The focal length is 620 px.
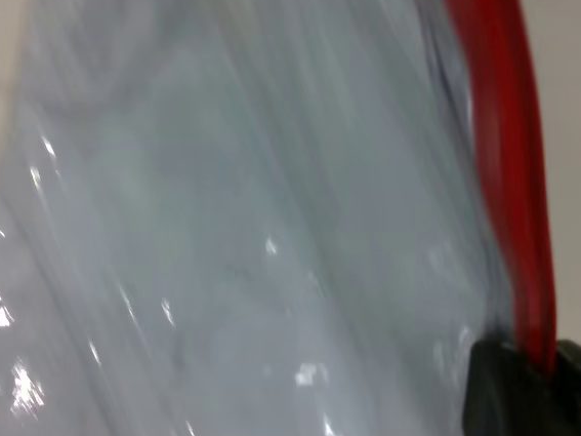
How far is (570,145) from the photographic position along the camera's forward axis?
0.721 feet

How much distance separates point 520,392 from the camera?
0.106 m

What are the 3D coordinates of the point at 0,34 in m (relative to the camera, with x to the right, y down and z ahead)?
(-0.130, -0.082, 0.280)

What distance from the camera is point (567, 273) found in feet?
0.689

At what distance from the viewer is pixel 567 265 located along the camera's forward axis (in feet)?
0.691

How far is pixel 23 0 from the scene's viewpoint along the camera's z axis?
0.283 metres

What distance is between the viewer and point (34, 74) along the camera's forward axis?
272 millimetres

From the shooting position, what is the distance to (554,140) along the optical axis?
22.2cm

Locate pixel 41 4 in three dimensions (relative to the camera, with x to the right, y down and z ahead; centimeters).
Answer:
(-11.1, -9.5, 28.0)

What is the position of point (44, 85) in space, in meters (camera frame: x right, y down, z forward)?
(-0.106, -0.057, 0.270)

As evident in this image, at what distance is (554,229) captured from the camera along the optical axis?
0.215m

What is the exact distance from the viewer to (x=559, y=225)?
21.5 cm
